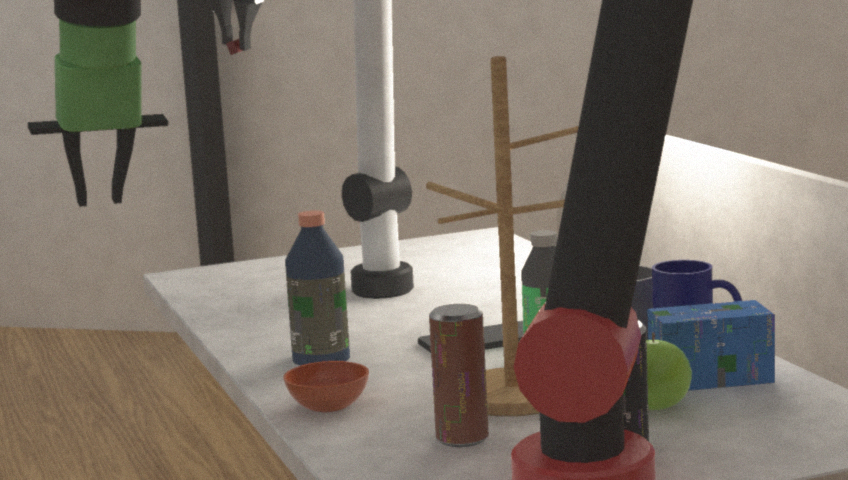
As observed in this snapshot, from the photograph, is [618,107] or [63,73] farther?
[63,73]

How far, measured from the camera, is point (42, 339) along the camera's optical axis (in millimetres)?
5034

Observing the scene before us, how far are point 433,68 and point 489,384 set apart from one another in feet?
9.77

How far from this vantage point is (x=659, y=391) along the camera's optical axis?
1582 millimetres

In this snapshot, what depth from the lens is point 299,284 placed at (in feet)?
5.93

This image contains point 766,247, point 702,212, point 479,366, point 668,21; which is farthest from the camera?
point 702,212

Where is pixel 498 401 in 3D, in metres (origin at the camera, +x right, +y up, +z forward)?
(0.077, -0.168, 1.626)

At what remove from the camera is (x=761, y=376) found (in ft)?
5.50

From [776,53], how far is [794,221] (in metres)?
2.35

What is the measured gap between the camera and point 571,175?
134.9 centimetres

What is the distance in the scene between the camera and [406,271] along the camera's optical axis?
2.12 metres

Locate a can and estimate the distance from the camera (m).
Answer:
(459, 375), 1.518 m

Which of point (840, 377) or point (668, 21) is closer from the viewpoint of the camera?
point (668, 21)

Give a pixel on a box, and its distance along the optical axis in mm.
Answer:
(720, 341), 1661 mm

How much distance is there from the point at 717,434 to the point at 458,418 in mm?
254

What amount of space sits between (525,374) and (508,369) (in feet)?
1.01

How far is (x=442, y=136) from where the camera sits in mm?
4625

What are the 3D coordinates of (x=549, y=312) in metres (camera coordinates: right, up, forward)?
(0.109, -0.063, 1.364)

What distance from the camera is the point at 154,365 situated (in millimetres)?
4682
